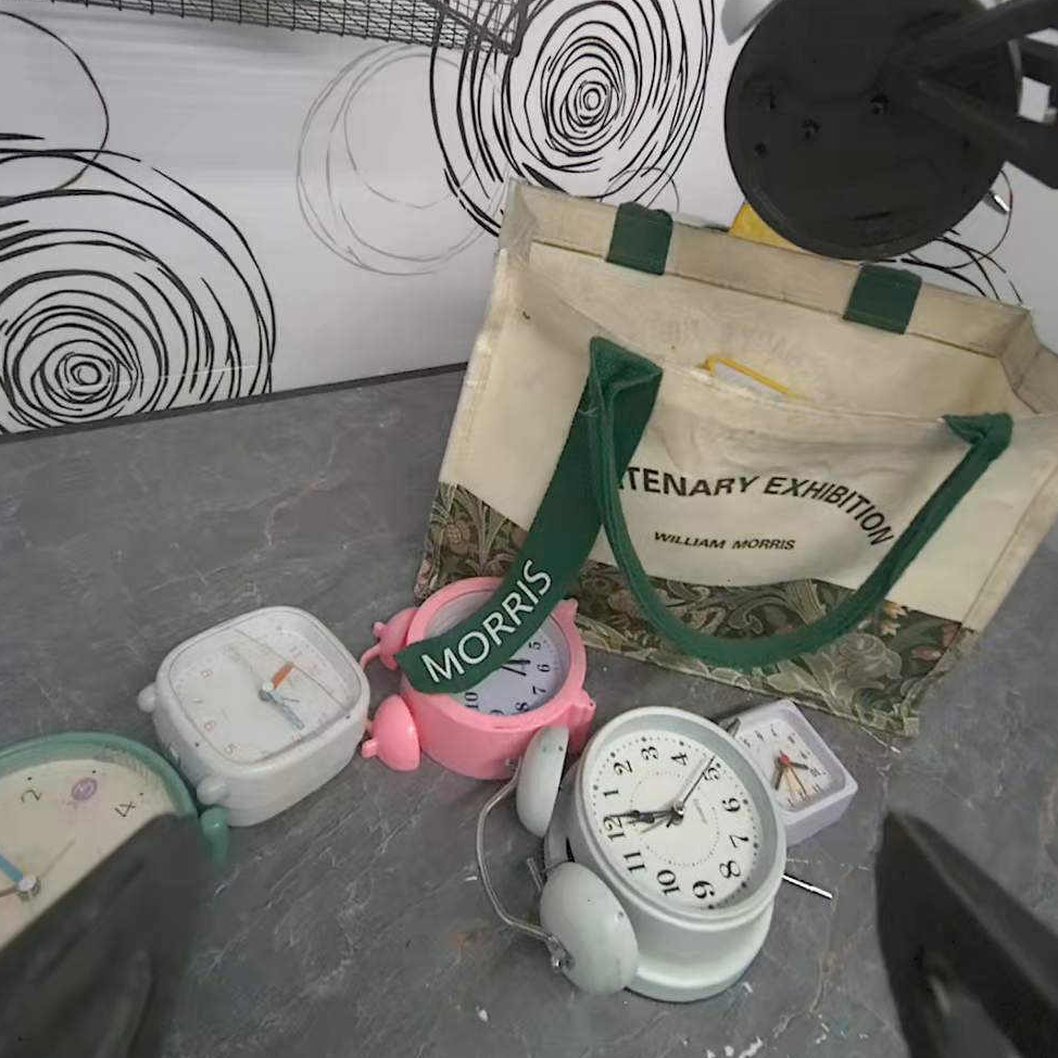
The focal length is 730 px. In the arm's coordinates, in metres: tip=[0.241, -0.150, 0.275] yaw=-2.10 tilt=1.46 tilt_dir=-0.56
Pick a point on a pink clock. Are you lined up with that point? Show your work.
Pink clock: pixel (496, 705)
Going straight down, the gripper lands: below the image
Gap right in the image ~ 0.029 m
Gap up in the image ~ 0.206 m
Image right, in the arm's axes = (cos(yaw), sin(yaw)) = (cos(-2.10), sin(-2.10)) = (-0.505, -0.863)
Image up, in the arm's axes = (-sin(yaw), cos(yaw)) = (0.863, -0.505)
Move = gap right * image right + gap up * image up = 0.029 * (-0.505, -0.863) + 0.206 * (0.863, -0.505) = (0.163, -0.129) m
Target = tip + move = (0.241, -0.150) + (0.163, -0.129) = (0.404, -0.279) m
Distance to move = sqrt(0.163**2 + (-0.129)**2) = 0.208 m
Lined up (within 0.02 m)? 0.208 >= 0.02, so no
